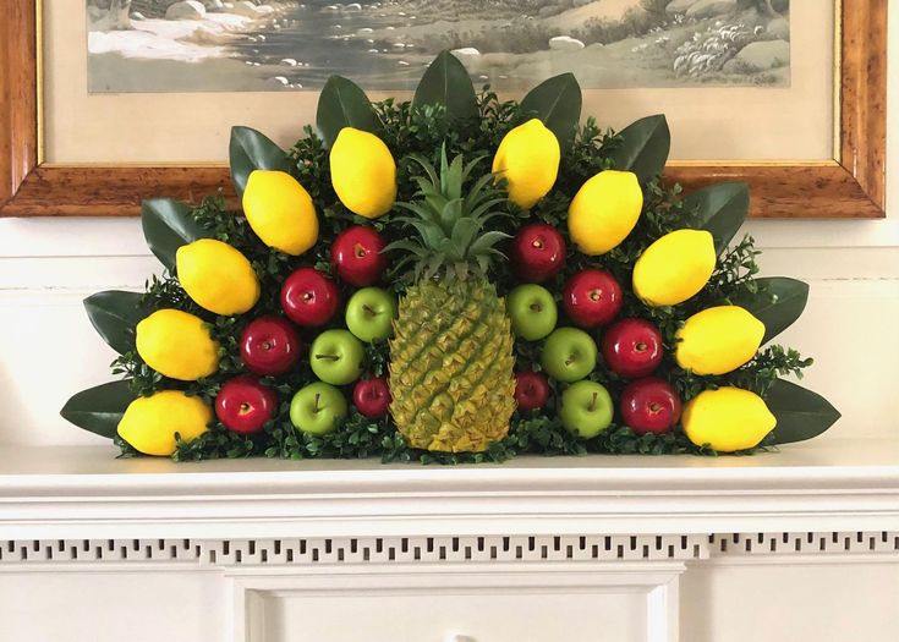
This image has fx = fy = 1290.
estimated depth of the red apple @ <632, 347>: 121.4 centimeters
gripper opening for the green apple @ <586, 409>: 4.9 centimeters
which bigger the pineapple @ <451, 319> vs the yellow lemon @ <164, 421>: The pineapple
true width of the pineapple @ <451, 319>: 10.0 centimeters
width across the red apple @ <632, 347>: 5.6 centimeters
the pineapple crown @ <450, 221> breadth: 11.0 centimeters
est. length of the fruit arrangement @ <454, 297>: 67.8 centimeters
